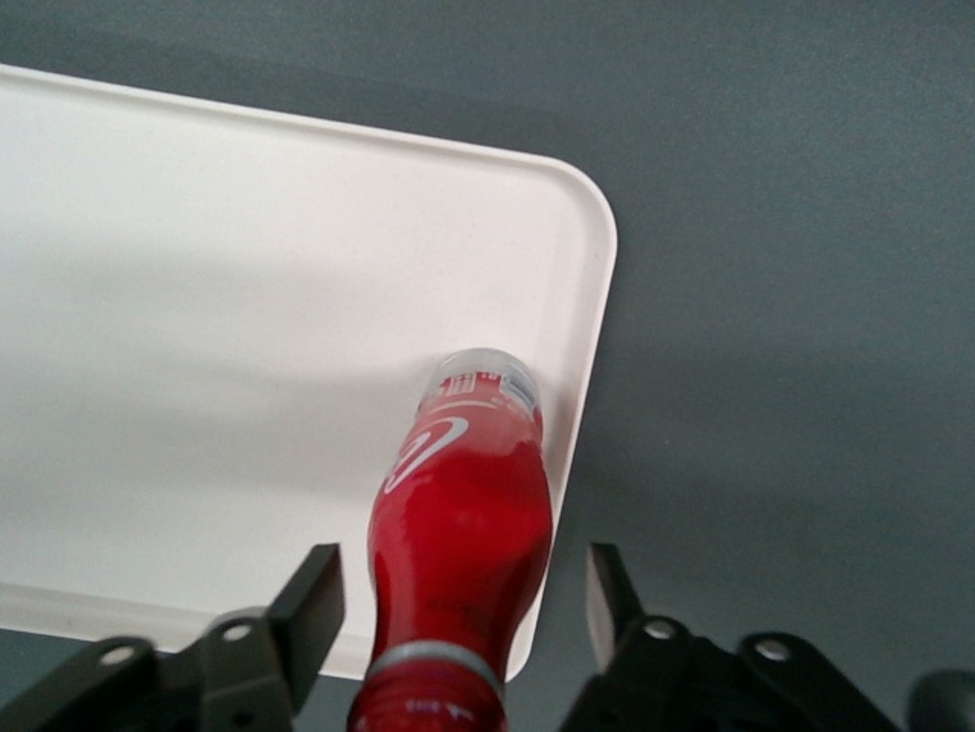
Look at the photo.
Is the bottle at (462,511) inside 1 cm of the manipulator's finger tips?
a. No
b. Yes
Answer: a.
